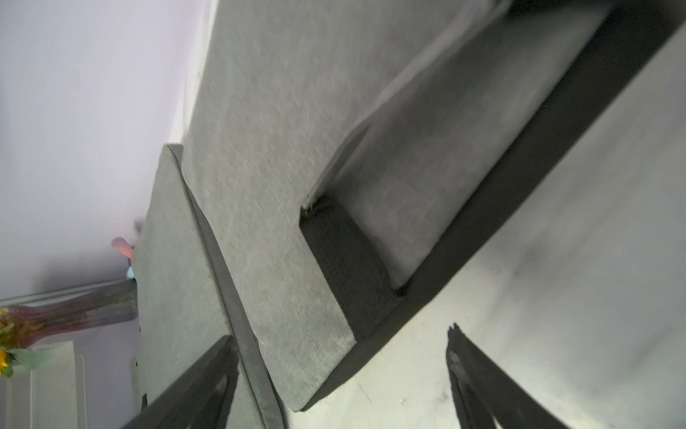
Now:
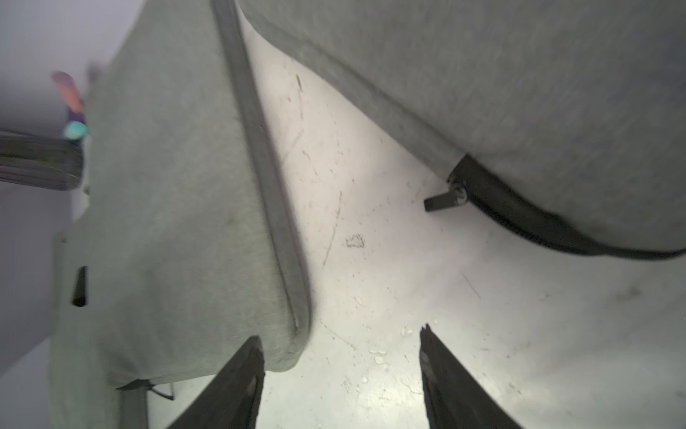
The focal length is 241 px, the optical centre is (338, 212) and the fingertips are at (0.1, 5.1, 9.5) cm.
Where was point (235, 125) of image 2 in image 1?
[209, 281]
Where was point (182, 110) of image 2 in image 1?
[181, 270]
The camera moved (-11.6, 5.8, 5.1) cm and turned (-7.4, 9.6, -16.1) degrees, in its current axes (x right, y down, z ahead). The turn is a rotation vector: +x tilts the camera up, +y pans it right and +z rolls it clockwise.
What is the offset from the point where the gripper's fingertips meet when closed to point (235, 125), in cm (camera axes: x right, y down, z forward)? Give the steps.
Match in image 1: (209, 281)
Lens distortion: small
Without the rotation = (209, 281) rotated by (7.4, -9.6, 16.1) degrees = (143, 207)
Shift in x = 143 - 235 = -92 px
Pixels from centre = 143 - 338 = -195 px
Depth = (focal length * move right - pixels from centre * move ahead) / shift = (241 * (-11.6) - (-195) * 5.1) / (-92) = (-2795.6 - (-994.5)) / (-92) = -1801.1 / (-92) = 19.6 cm
Right of the camera ~ -8.4 cm
Down from the camera ~ -6.7 cm
From the fingertips = (right, down, depth) - fingertips = (-8.4, -6.7, 19.6) - (0.1, 5.1, 9.5) = (-8.5, -11.8, 10.1) cm
Is that point where the fingertips would close? no
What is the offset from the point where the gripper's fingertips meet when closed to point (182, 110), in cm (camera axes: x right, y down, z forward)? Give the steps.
Match in image 1: (181, 270)
Lens distortion: small, but non-square pixels can throw off triangulation
Depth by eye ~ 23.3 cm
Right of the camera ~ -15.2 cm
Down from the camera ~ -9.2 cm
From the fingertips = (right, down, depth) - fingertips = (-15.2, -9.2, 23.3) - (0.1, 5.1, 9.5) = (-15.3, -14.3, 13.8) cm
Is that point where the fingertips would close? no
